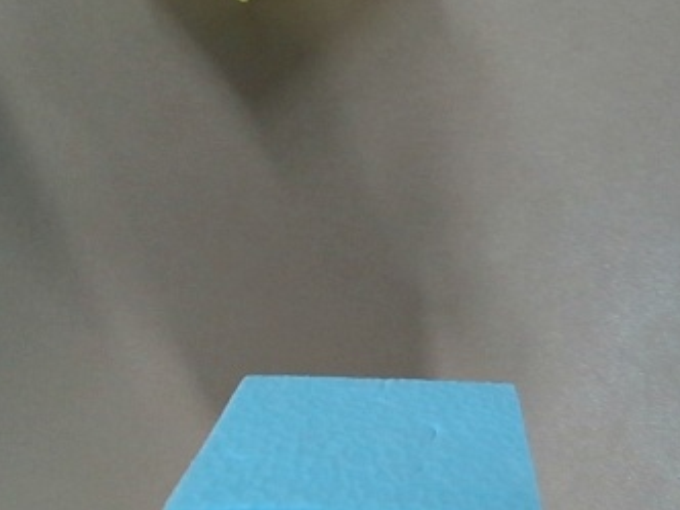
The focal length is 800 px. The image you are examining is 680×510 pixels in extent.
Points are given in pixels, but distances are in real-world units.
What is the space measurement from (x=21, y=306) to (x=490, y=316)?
0.144 meters

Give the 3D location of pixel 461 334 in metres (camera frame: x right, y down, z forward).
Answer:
(0.036, 0.024, 0.231)

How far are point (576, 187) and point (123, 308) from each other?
14.0 cm

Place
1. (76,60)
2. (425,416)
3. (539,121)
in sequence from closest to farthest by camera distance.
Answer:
(425,416), (539,121), (76,60)

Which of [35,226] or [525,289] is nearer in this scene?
[525,289]

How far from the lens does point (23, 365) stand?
255mm

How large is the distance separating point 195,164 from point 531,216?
0.099 metres

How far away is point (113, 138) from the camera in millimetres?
242

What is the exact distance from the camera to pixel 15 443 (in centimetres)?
25.8

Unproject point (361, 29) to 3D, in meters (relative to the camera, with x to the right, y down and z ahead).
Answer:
(0.007, -0.064, 0.227)

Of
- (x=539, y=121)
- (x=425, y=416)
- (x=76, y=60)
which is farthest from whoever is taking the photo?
(x=76, y=60)

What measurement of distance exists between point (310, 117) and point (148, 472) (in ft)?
0.396

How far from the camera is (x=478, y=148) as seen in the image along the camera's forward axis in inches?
8.86

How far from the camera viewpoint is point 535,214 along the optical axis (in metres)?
0.224

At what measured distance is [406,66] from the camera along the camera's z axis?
226mm

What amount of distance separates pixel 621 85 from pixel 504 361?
0.280 feet

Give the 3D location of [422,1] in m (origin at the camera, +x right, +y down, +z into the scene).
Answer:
(0.024, -0.071, 0.224)

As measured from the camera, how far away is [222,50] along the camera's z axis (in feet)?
0.769

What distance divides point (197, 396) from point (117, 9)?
4.58 inches

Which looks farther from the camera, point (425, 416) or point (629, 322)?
point (629, 322)

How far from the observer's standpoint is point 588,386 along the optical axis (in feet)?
0.742

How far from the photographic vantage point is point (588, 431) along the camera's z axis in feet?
0.747

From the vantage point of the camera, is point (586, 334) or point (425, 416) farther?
point (586, 334)
